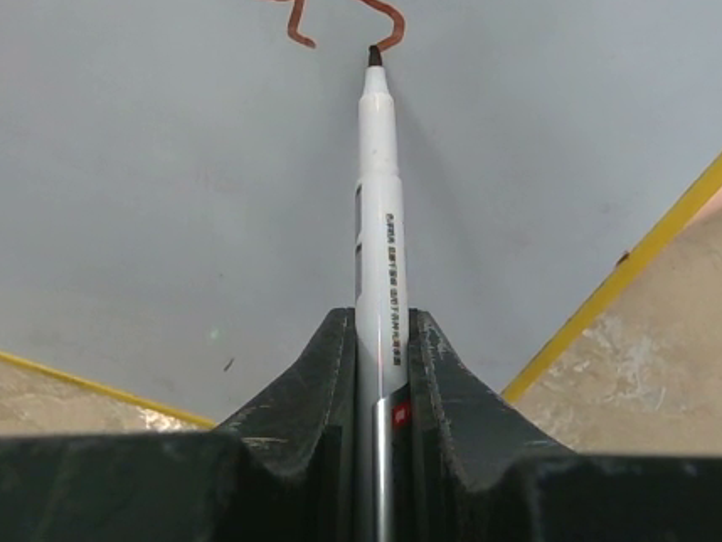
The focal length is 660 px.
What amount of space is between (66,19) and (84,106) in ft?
0.087

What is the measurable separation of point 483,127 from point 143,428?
222 millimetres

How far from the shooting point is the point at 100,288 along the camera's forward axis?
24.9cm

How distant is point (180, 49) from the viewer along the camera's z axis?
160 mm

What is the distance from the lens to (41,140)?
0.639 ft

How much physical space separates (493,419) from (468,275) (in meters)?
0.115

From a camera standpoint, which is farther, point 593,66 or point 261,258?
point 261,258

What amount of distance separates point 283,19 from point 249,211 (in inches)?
2.65

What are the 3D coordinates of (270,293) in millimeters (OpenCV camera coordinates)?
(-31, 8, 232)

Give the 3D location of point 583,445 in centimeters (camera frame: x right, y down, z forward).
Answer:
(11.0, 8.6, 32.5)

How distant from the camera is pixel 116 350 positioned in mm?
282

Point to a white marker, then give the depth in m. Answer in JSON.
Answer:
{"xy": [377, 209], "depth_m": 0.132}

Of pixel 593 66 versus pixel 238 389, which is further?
pixel 238 389

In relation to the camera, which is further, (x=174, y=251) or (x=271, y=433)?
(x=174, y=251)

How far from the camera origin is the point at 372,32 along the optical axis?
146 mm

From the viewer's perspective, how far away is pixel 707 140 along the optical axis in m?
0.150

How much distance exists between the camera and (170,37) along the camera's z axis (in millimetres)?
158

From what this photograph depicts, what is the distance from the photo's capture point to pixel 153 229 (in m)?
0.216
